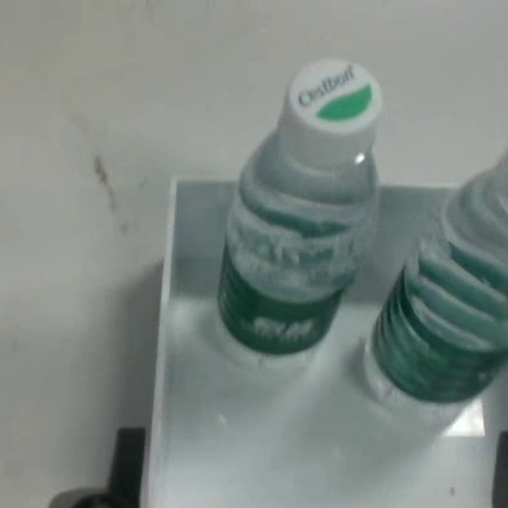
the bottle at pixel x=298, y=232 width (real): 57 mm.
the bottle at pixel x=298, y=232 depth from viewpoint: 313 mm.
